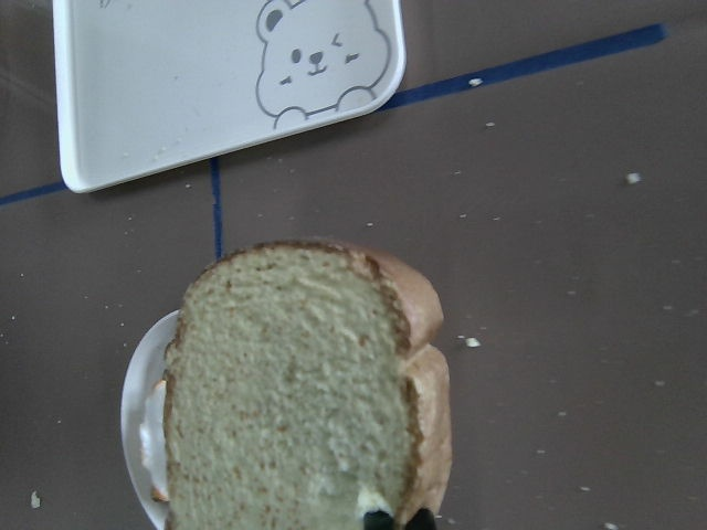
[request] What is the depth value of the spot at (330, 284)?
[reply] The spot at (330, 284) sits 15.0 cm from the camera.
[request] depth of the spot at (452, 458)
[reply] From the viewpoint of this photo, the spot at (452, 458) is 31.0 cm away.
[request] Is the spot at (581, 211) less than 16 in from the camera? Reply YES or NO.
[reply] YES
